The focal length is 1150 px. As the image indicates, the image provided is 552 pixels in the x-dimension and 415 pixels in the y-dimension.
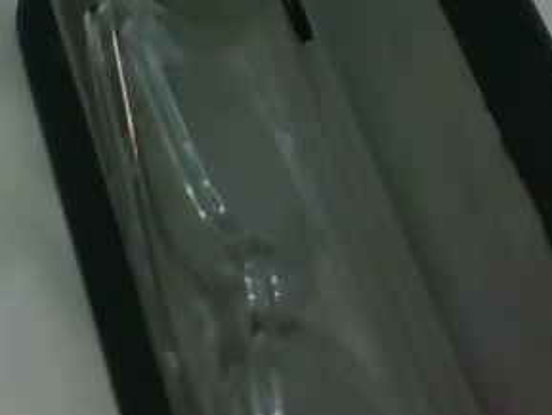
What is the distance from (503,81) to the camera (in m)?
0.188

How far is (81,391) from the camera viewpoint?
20.1 cm

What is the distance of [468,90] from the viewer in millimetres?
193

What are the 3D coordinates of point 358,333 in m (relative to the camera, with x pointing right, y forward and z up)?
(0.016, 0.227, -0.024)

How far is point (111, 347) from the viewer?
20.5 cm

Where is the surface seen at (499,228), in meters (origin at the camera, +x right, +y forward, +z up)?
(0.037, 0.194, -0.003)

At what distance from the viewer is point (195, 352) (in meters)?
0.210

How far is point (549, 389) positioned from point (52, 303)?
85 millimetres

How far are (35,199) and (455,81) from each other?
0.262 ft

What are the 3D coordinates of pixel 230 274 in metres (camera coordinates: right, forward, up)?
(-0.009, 0.220, -0.013)

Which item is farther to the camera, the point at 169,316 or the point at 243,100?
the point at 243,100

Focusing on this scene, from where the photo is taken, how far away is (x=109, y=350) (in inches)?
8.06

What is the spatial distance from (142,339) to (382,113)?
2.66 inches

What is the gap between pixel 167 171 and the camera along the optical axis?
0.735 feet

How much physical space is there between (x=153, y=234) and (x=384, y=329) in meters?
0.049

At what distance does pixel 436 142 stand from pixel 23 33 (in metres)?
0.085

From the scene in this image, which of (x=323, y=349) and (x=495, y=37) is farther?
(x=323, y=349)

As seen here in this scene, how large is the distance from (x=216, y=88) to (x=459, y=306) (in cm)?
6.7

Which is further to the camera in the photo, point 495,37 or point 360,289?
point 360,289

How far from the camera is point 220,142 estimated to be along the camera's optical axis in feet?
0.767

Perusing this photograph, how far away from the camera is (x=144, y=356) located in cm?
20.1
